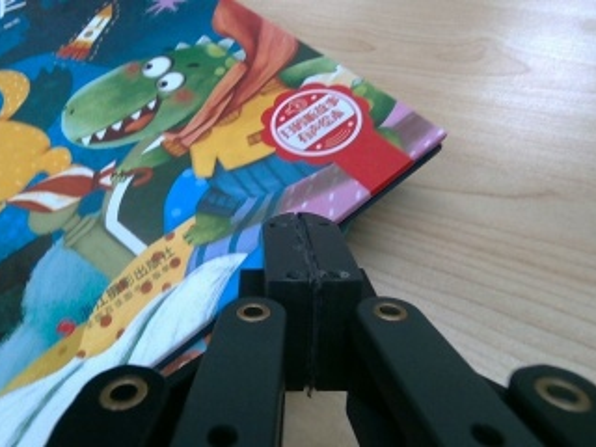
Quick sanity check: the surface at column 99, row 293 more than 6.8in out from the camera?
No
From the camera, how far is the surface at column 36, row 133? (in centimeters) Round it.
15
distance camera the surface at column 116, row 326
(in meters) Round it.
0.09
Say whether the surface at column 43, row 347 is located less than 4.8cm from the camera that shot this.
No
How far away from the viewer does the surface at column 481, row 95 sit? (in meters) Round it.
0.18
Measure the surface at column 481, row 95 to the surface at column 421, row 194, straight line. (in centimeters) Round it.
6
